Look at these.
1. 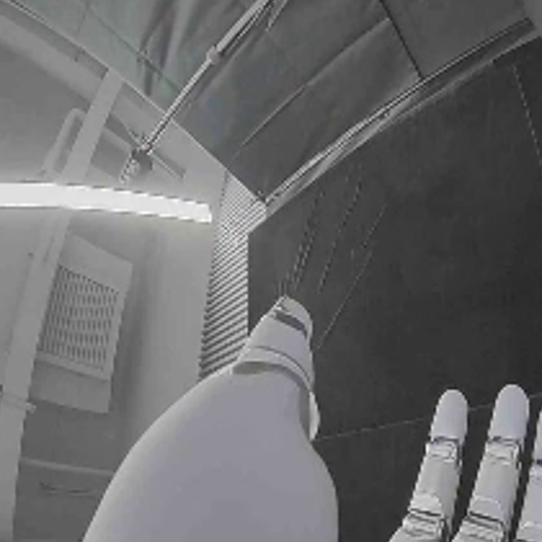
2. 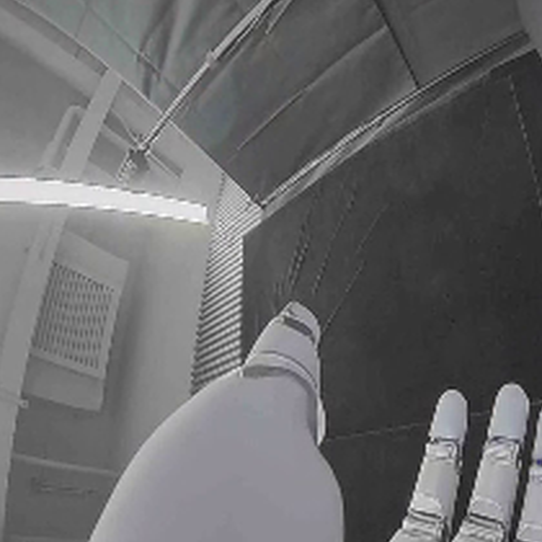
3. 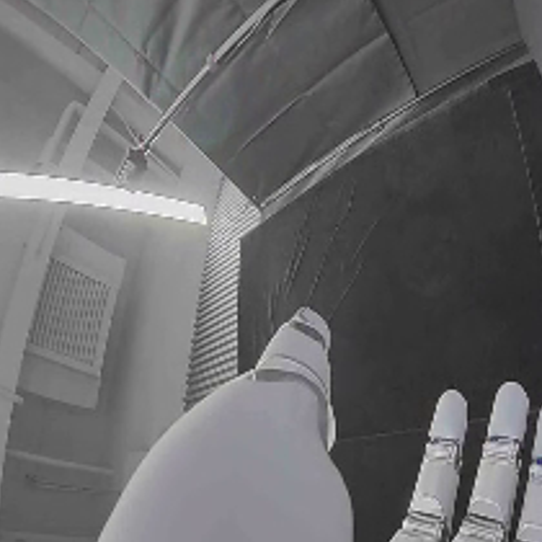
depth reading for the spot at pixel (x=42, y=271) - 5.8 ft.
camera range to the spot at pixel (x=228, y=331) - 4.7 ft.
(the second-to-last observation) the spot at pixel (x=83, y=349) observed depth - 6.0 ft.
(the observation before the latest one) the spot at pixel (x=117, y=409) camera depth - 6.1 ft.
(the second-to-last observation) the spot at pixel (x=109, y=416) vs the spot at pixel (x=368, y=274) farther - The spot at pixel (x=109, y=416).
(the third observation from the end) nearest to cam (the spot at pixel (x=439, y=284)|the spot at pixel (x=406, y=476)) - The spot at pixel (x=406, y=476).
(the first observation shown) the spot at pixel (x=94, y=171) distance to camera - 7.5 ft.
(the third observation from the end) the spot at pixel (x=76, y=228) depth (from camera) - 6.7 ft.
